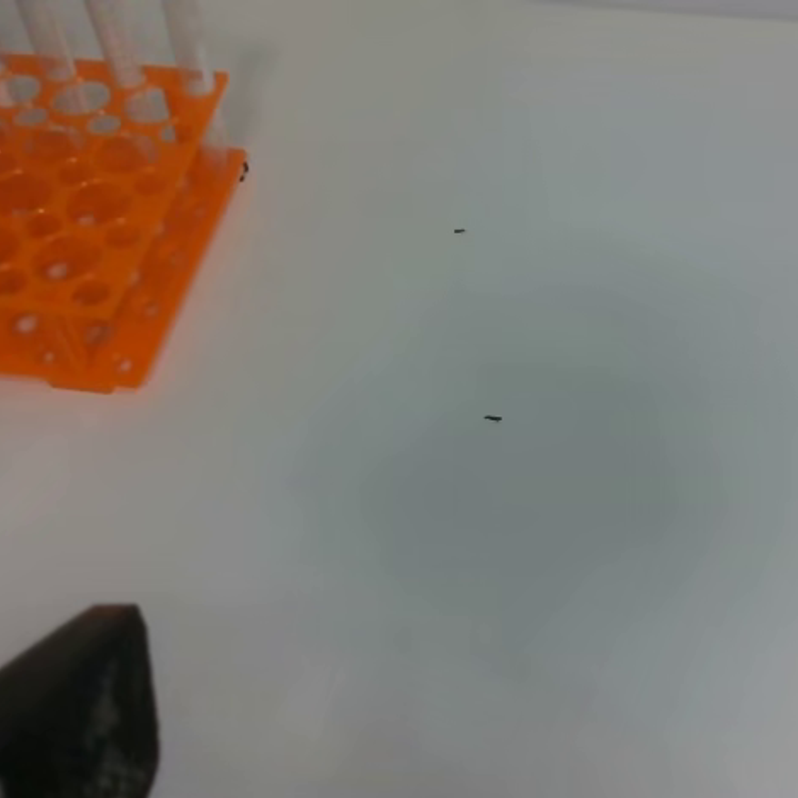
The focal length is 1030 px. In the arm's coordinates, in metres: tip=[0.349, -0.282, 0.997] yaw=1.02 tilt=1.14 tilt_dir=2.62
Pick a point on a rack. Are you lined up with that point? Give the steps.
Rack: at (77, 222)
Where the gripper would land if it went straight down: below the picture
Offset right in the picture: about -0.193 m
Offset up in the picture: about 0.322 m
Picture right, in the arm's axes = (cos(yaw), sin(yaw)) = (cos(1.02), sin(1.02)) = (0.523, 0.852)
Picture up, in the arm's axes = (-sin(yaw), cos(yaw)) = (-0.852, 0.523)
Move = offset right * picture right + offset up * picture up = -0.193 * (0.523, 0.852) + 0.322 * (-0.852, 0.523) = (-0.375, 0.004) m
New position = tip + move = (0.349, -0.282) + (-0.375, 0.004) = (-0.026, -0.278) m
Distance to move = sqrt((-0.375)^2 + 0.004^2) = 0.375 m
Lined up (within 0.02 m)? 0.375 >= 0.02, so no
